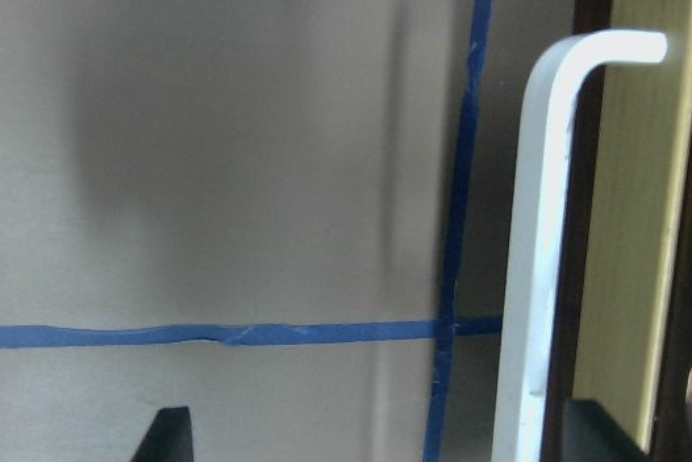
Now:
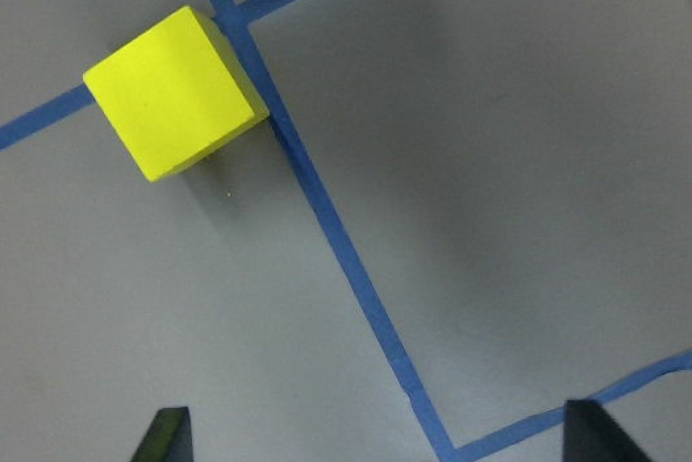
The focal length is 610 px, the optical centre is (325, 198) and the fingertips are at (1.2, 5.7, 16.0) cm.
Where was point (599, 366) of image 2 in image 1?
[143, 305]
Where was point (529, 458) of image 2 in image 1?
[16, 370]
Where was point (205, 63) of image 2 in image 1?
out of view
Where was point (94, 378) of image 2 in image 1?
out of view
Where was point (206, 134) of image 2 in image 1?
out of view
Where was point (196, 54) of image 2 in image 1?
out of view
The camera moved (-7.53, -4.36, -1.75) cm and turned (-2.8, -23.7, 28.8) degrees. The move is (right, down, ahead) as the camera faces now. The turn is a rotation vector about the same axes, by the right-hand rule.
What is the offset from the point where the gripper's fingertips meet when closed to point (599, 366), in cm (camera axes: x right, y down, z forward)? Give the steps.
Match in image 1: (143, 305)
Lens distortion: small
With the camera's turn undone = (143, 305) rotated by (2.8, 23.7, -28.8) degrees = (456, 284)
Parallax in x = 456 − 599 = -143 px
Pixels from centre = 456 − 325 = 131 px
Depth = (focal length × move right − pixels from centre × move ahead) ÷ parallax = (610 × (-7.53) − 131 × (-1.75)) ÷ (-143) = (-4593.3 − (-229.25)) ÷ (-143) = -4364.05 ÷ (-143) = 30.5 cm
Right of the camera = (x − centre x) × depth ÷ focal length = (599 − 325) × 30.5 ÷ 610 = 13.7 cm
Down from the camera = (y − centre y) × depth ÷ focal length = (366 − 198) × 30.5 ÷ 610 = 8.4 cm
Offset = (right, down, depth) − fingertips = (13.7, 8.4, 30.5) − (1.2, 5.7, 16.0) = (12.5, 2.7, 14.5) cm
Would closing now pinch that exact spot? no
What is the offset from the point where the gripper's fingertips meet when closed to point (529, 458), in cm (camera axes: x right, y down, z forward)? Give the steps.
Match in image 1: (16, 370)
Lens distortion: small
With the camera's turn undone = (16, 370) rotated by (2.8, 23.7, -28.8) degrees = (383, 383)
Parallax in x = 383 − 529 = -146 px
Pixels from centre = 383 − 325 = 58 px
Depth = (focal length × move right − pixels from centre × move ahead) ÷ parallax = (610 × (-7.53) − 58 × (-1.75)) ÷ (-146) = (-4593.3 − (-101.5)) ÷ (-146) = -4491.8 ÷ (-146) = 30.8 cm
Right of the camera = (x − centre x) × depth ÷ focal length = (529 − 325) × 30.8 ÷ 610 = 10.3 cm
Down from the camera = (y − centre y) × depth ÷ focal length = (458 − 198) × 30.8 ÷ 610 = 13.1 cm
Offset = (right, down, depth) − fingertips = (10.3, 13.1, 30.8) − (1.2, 5.7, 16.0) = (9.1, 7.4, 14.8) cm
Would closing now pinch that exact spot? no
